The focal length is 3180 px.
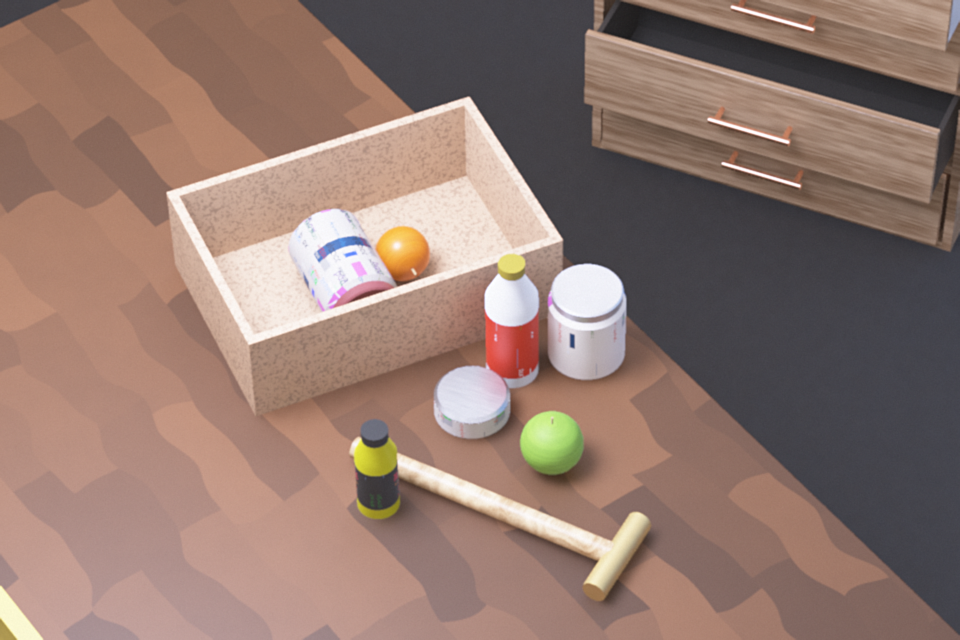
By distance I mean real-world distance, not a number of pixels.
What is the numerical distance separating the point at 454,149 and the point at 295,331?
1.297ft

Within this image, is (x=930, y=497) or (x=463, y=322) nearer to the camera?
(x=463, y=322)

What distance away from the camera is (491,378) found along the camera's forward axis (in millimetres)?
3561

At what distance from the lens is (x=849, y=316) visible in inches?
187.21

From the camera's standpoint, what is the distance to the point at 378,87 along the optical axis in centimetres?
393.9

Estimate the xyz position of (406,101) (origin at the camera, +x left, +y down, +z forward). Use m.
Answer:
(0.118, -0.350, 5.087)

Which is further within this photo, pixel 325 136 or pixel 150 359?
pixel 325 136

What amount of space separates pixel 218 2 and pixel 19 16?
4.150 feet

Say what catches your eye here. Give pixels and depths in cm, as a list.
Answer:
- jar [586,322]: 353.2 cm

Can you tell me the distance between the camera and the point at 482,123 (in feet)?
12.202

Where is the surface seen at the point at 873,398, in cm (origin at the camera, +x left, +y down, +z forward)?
(-57.5, 11.5, 464.4)

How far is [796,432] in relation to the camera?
4.601 metres

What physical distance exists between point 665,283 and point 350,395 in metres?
1.294

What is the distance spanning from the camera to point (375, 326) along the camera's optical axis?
3554 millimetres

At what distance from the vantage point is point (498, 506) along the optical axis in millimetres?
3449

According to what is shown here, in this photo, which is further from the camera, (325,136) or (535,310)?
(325,136)

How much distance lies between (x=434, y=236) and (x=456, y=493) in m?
0.411

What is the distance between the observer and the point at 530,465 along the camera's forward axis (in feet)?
11.459
